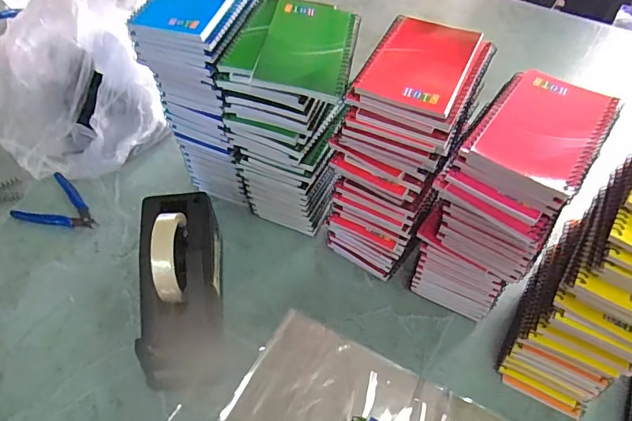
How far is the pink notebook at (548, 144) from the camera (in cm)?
36.9
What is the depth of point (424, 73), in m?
0.395
